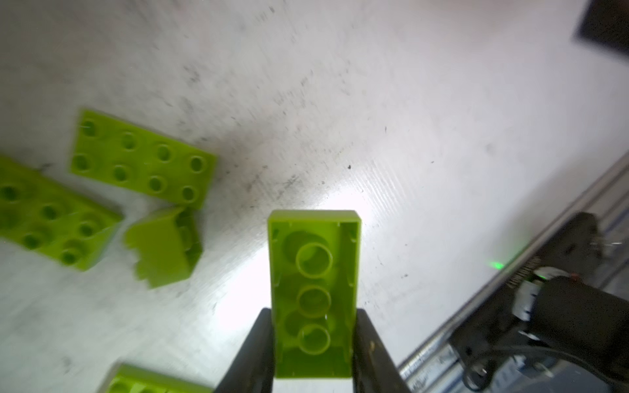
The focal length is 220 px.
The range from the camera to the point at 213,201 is 14cm.
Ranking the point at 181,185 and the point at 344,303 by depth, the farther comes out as the point at 181,185.
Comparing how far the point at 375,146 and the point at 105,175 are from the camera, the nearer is the point at 105,175.
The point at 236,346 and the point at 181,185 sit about 11cm from each other.
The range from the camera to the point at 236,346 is 15cm.
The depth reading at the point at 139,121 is 12cm.
